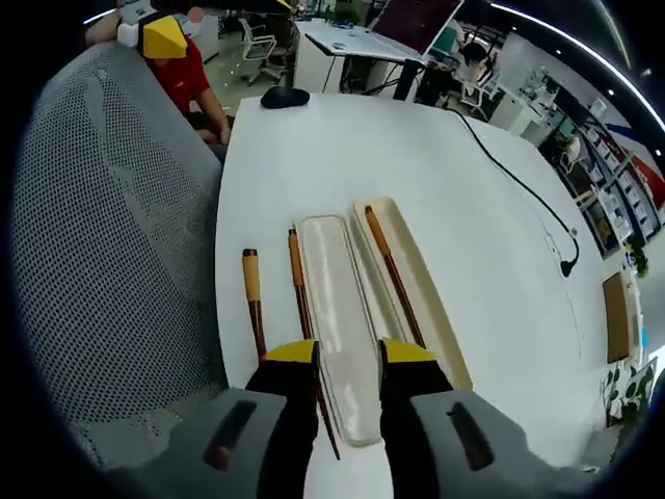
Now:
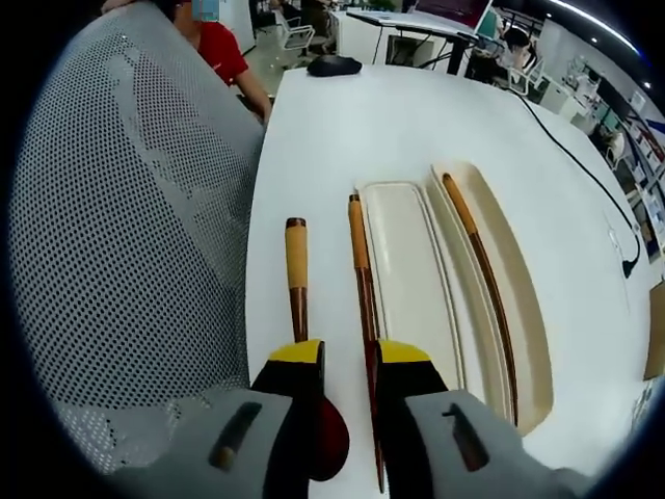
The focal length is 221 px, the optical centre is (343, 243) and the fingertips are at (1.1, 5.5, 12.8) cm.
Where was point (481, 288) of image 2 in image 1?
[391, 303]
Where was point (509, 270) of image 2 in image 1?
[420, 287]
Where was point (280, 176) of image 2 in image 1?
[235, 211]
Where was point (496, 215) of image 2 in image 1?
[407, 239]
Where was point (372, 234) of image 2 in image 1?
[305, 260]
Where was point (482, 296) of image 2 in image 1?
[392, 310]
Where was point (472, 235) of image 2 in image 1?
[386, 257]
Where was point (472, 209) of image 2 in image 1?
[387, 235]
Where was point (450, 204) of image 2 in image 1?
[367, 233]
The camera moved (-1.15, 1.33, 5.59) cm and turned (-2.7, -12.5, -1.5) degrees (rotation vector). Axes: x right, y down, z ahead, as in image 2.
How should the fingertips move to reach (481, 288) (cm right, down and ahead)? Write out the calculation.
In image 1: (391, 303)
Lens distortion: too large to triangulate
Estimated depth ≈ 13.6 cm
Right of the camera ≈ 10.1 cm
Down from the camera ≈ 3.3 cm
Offset = (right, down, depth) - fingertips = (10.1, 3.3, 13.6) - (1.1, 5.5, 12.8) = (9.0, -2.2, 0.8) cm
Between the fingers? no
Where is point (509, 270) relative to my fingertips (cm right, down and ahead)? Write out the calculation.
In image 1: (420, 287)
Lens distortion: too large to triangulate
Estimated depth ≈ 14.0 cm
Right of the camera ≈ 13.4 cm
Down from the camera ≈ 2.2 cm
Offset = (right, down, depth) - fingertips = (13.4, 2.2, 14.0) - (1.1, 5.5, 12.8) = (12.3, -3.3, 1.2) cm
Between the fingers? no
